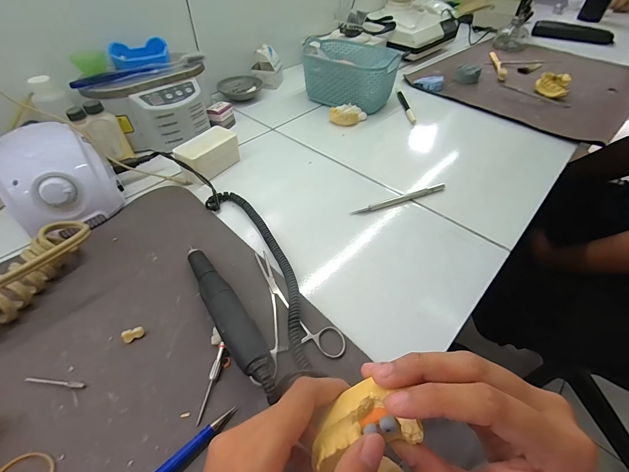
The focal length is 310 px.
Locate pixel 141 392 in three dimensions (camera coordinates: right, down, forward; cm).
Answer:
(-13.5, 12.3, 24.0)

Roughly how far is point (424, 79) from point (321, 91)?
23.3 centimetres

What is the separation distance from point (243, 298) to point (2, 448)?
191 mm

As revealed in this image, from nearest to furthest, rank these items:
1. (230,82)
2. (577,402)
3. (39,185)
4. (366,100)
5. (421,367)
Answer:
(421,367), (39,185), (366,100), (230,82), (577,402)

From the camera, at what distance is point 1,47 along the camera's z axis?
0.37m

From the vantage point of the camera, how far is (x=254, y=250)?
0.34 meters

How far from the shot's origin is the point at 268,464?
13.6 cm

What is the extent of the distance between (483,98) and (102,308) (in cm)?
70.1

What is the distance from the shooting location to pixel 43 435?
0.712 feet

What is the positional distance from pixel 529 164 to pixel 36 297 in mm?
636

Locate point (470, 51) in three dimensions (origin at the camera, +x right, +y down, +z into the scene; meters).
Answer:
(0.405, -0.478, 0.795)

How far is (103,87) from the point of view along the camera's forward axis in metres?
0.40

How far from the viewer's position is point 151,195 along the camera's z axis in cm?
39.7

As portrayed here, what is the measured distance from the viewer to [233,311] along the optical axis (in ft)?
0.85

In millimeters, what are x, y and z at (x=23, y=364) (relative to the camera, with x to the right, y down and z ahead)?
(-237, 105, 250)

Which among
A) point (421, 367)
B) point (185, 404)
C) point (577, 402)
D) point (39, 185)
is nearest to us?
point (421, 367)

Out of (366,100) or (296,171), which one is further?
(366,100)

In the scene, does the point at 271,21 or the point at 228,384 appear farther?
the point at 271,21

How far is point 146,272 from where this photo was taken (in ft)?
1.03

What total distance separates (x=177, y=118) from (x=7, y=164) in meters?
0.20

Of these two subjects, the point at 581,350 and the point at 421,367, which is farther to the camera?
the point at 581,350

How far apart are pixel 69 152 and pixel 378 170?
1.347 feet

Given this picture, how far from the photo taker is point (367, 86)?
518 mm
